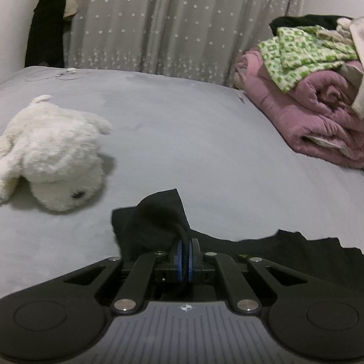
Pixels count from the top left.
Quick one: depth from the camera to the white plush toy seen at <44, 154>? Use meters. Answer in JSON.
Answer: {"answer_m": 0.217}
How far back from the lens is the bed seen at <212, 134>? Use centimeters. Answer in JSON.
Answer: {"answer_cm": 53.7}
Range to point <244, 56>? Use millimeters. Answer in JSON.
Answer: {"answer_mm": 1628}
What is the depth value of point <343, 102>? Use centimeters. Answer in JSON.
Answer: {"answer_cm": 51.5}
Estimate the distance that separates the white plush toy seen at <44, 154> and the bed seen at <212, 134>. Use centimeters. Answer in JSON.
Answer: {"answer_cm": 41.4}
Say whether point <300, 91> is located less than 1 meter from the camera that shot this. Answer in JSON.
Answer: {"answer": true}
